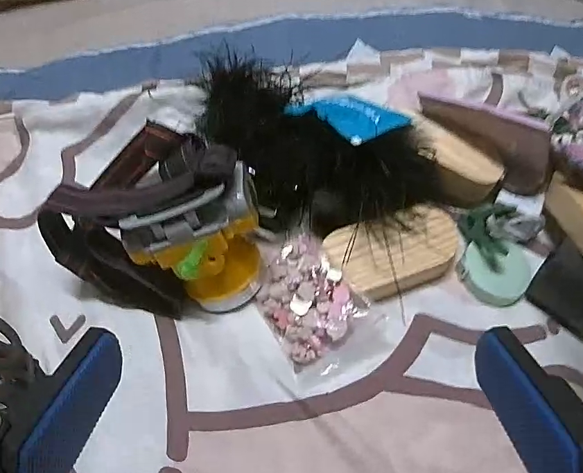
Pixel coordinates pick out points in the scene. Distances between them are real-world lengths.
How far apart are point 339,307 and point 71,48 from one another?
0.426m

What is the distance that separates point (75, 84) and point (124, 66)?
0.052 meters

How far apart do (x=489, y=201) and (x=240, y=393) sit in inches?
7.94

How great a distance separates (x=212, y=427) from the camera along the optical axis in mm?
209

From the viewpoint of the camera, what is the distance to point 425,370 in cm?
22.4

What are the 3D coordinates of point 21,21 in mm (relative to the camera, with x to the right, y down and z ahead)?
(-395, -305, 469)

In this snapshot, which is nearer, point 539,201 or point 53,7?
point 539,201

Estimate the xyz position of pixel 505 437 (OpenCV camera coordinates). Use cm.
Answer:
(11.8, 11.4, 19.7)

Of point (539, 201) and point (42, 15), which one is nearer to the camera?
point (539, 201)

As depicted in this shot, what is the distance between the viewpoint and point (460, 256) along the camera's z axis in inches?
10.41

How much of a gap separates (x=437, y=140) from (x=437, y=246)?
0.074m

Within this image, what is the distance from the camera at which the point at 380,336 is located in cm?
23.6

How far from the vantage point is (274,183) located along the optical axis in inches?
10.01

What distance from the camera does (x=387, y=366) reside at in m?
0.226

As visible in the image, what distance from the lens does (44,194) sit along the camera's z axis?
0.970 feet

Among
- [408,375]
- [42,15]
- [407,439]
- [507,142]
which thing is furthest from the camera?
[42,15]

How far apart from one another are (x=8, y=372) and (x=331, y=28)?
16.00 inches

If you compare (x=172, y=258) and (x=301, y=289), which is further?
(x=301, y=289)

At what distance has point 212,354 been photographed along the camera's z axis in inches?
9.18

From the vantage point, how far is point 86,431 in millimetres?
87

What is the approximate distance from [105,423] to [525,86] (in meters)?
0.426

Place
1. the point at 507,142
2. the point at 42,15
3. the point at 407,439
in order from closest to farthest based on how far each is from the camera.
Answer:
the point at 407,439, the point at 507,142, the point at 42,15

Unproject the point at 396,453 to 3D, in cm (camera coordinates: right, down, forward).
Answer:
(5.4, 11.4, 19.8)
